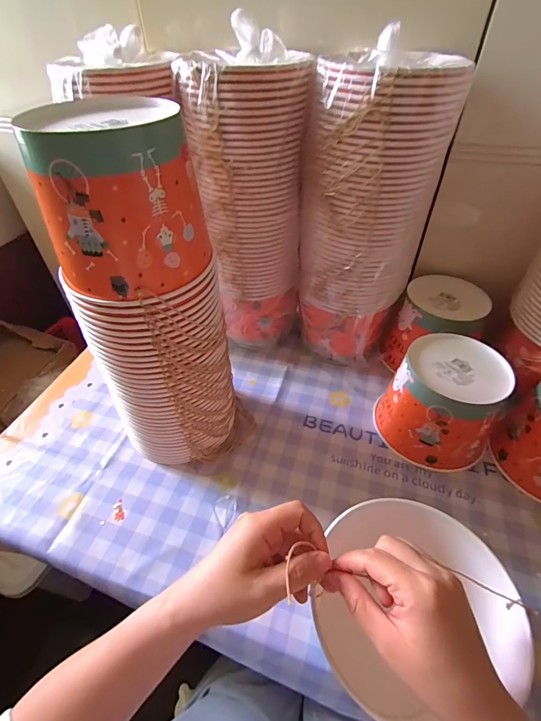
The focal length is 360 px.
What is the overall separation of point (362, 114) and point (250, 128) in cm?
13.0

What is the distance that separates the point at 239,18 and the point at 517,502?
0.693 metres

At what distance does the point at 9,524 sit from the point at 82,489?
3.56 inches

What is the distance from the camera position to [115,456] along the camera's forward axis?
0.532 m

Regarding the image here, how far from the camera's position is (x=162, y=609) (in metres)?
0.256

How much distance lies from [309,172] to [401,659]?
1.578 ft

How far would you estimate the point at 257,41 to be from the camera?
0.413 meters

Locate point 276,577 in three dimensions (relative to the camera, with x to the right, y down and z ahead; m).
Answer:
(0.004, 0.147, 0.244)

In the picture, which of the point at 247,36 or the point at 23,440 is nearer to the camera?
the point at 247,36

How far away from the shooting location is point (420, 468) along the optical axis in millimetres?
526

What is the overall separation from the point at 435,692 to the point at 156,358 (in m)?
0.332

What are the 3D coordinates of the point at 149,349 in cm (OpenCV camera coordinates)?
(-12.5, -1.1, 36.5)

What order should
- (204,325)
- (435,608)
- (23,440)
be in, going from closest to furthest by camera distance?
(435,608)
(204,325)
(23,440)

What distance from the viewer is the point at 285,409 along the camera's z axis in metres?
0.596

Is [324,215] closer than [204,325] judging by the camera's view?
No

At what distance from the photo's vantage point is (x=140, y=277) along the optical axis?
0.313m

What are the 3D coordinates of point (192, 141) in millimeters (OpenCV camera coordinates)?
(-99, -278, 444)

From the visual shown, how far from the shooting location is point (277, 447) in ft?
1.777

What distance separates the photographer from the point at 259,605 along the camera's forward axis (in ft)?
0.792

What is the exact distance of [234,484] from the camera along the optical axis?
502mm

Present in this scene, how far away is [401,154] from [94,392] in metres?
0.585

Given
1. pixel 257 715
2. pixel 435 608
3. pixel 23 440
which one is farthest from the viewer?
pixel 23 440
